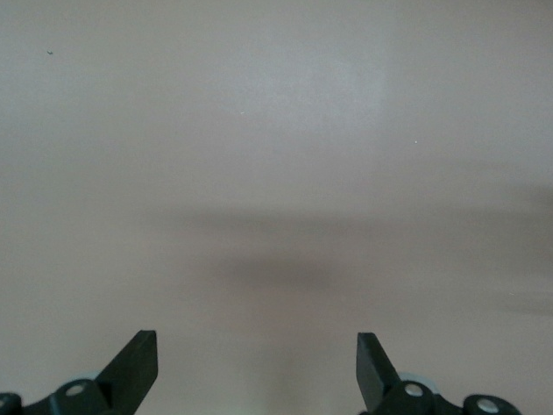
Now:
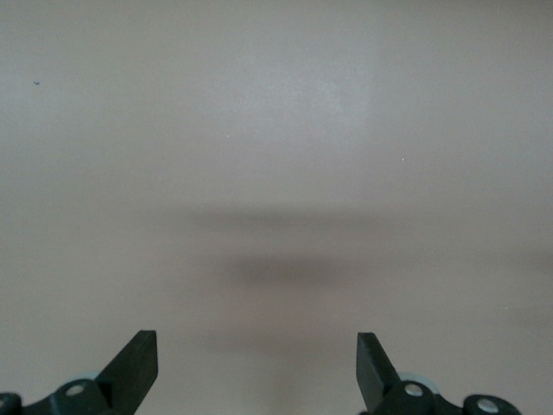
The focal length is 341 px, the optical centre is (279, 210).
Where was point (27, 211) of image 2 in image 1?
[36, 182]
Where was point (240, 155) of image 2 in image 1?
[253, 132]
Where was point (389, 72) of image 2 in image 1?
[405, 53]
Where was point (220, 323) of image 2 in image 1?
[226, 301]
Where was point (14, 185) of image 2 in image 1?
[23, 156]
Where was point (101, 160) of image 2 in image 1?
[112, 133]
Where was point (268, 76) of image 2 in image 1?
[284, 53]
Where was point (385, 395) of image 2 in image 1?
on the gripper
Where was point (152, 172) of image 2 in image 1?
[163, 146]
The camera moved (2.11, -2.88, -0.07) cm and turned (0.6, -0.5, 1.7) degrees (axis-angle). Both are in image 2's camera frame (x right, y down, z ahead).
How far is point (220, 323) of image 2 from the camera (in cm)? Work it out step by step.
In image 1: (226, 301)
Lens distortion: small
Corrected for the turn = (226, 301) rotated by (-0.6, 0.5, -1.7) degrees = (232, 306)
Disparity in y = 306 - 323 = -17 px
Pixels from centre = 306 - 210 = 96 px
Depth = (focal length × move down - pixels from centre × move ahead) / disparity = (341 × (-2.88) - 96 × (-0.07)) / (-17) = (-982.08 - (-6.72)) / (-17) = -975.36 / (-17) = 57.4 cm
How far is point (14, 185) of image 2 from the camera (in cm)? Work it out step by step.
In image 1: (23, 156)
Lens distortion: small
Corrected for the turn = (23, 156) rotated by (-0.6, 0.5, -1.7) degrees = (27, 167)
Disparity in y = 167 - 185 = -18 px
Pixels from centre = 167 - 210 = -43 px
Depth = (focal length × move down - pixels from centre × move ahead) / disparity = (341 × (-2.88) - (-43) × (-0.07)) / (-18) = (-982.08 - 3.01) / (-18) = -985.09 / (-18) = 54.7 cm
